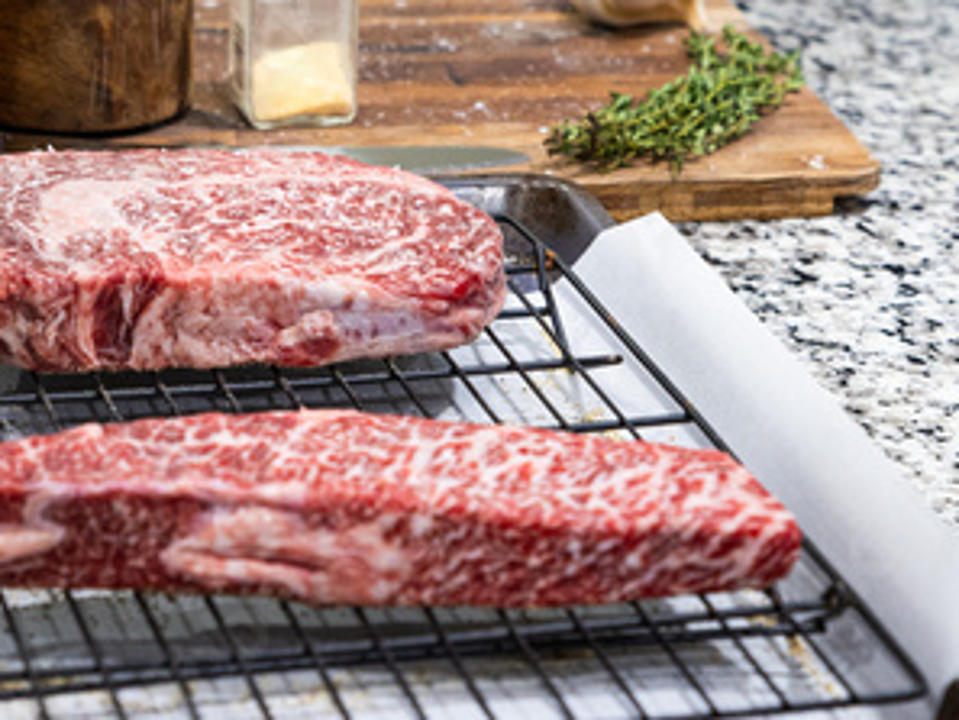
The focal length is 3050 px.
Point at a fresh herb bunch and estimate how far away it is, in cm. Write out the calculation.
Location: (686, 108)
Edges: (553, 153), (799, 59)
Apparent size = sqrt((799 - 553)^2 + (153 - 59)^2) = 263 px
Real size: about 9.7 cm
Distance from the camera = focal length * real size / apparent size = 3050 * 9.7 / 263 = 112.5 cm
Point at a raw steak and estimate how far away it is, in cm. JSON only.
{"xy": [366, 514], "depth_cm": 84.6}
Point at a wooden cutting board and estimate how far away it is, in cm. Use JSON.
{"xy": [414, 56], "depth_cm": 122.1}
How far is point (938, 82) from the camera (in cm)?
122.5
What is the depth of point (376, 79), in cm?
119.8
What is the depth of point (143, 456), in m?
0.865
